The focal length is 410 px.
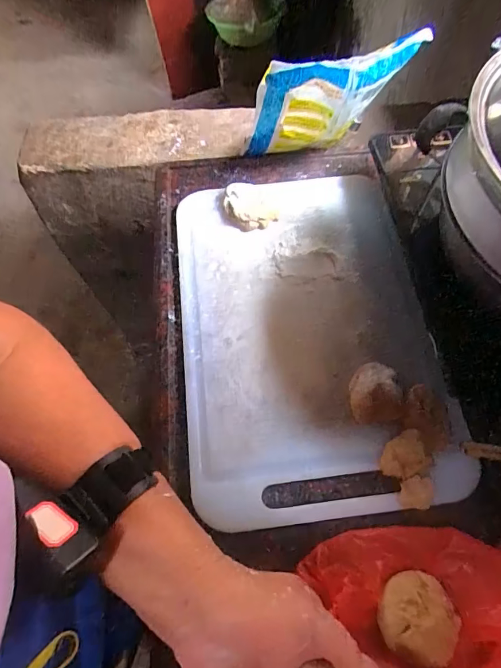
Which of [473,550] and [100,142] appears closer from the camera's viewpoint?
[473,550]

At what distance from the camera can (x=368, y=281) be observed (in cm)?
50.0

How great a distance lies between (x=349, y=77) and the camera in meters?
0.46

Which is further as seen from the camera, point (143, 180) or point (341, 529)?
point (143, 180)

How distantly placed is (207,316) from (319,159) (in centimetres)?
32.2

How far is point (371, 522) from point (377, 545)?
0.069 ft

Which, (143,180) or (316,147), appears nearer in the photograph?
(316,147)

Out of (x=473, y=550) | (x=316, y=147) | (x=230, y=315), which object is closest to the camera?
(x=473, y=550)

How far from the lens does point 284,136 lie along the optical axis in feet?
1.87

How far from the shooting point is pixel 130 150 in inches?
27.29

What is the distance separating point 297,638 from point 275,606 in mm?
26

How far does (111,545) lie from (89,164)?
618 mm

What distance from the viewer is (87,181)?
706 millimetres

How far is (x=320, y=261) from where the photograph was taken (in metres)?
0.51

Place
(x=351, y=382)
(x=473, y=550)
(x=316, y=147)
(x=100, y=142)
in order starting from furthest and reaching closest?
(x=100, y=142) > (x=316, y=147) > (x=351, y=382) > (x=473, y=550)

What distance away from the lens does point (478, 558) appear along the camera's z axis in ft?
1.17

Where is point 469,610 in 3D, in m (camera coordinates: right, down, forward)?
(0.181, 0.228, 0.340)

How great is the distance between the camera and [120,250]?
84.9cm

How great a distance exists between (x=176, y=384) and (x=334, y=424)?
0.18m

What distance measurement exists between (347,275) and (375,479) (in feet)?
0.78

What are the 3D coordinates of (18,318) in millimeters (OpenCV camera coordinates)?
(-173, -12, 307)

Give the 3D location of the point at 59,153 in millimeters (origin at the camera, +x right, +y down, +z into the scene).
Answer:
(-320, -303, 692)

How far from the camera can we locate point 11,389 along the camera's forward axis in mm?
272
